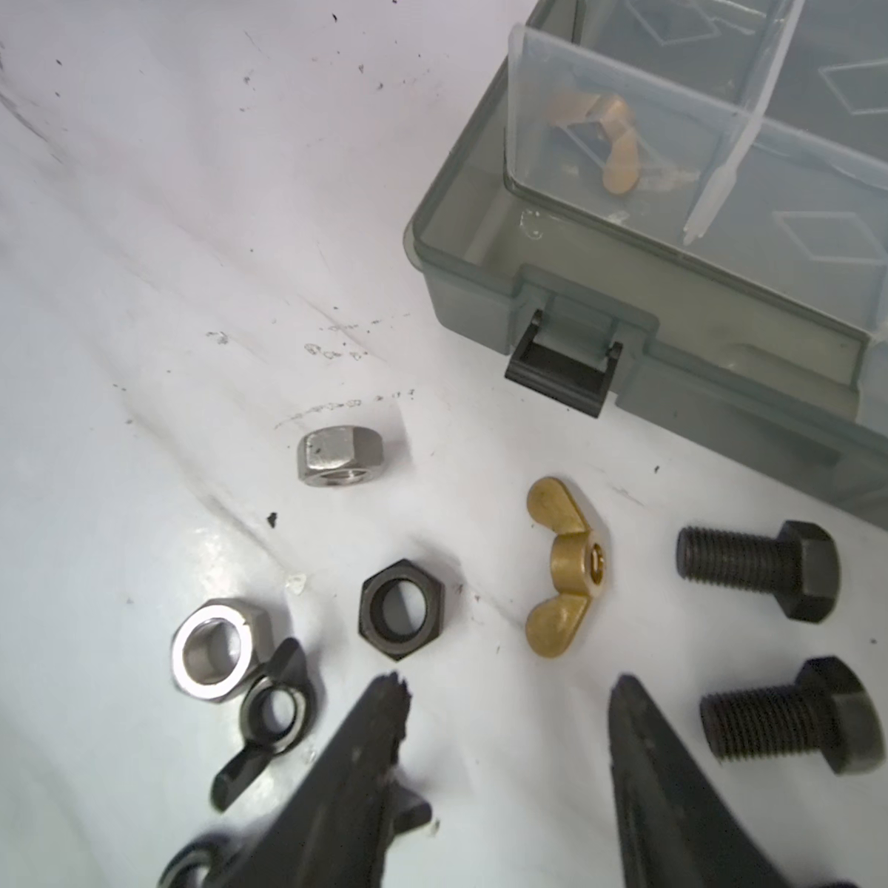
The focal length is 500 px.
Distance check: which is closer to the gripper's fingertips, the black hex nut at 396,642 or the black bolt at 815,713?
a. the black bolt b. the black hex nut
b
Gripper stays still; the brass wing nut at 579,556 moves. Left or right in the image to align?
a. right b. left
b
To reach the brass wing nut at 579,556 in this image, which way should the black bolt go vertically?
a. up b. down
a
